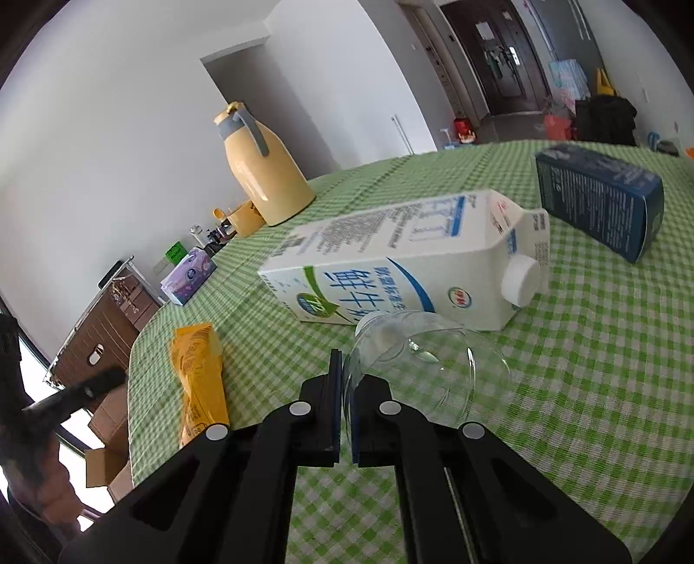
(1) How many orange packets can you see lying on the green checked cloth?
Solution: There is one orange packet on the cloth.
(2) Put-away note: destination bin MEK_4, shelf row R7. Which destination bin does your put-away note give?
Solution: Bin MEK_4
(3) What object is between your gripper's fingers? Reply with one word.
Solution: Glass
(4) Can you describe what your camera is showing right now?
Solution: My gripper is at a clear glass on a table with a green checked cloth, with a white carton lying on its side, a dark blue box, an orange packet, a purple pack and a yellow jug around it.
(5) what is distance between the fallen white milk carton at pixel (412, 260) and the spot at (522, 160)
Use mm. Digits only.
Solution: 336
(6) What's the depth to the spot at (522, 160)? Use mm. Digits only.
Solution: 310
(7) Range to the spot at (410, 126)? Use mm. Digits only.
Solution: 2390
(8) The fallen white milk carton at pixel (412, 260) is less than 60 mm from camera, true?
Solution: No
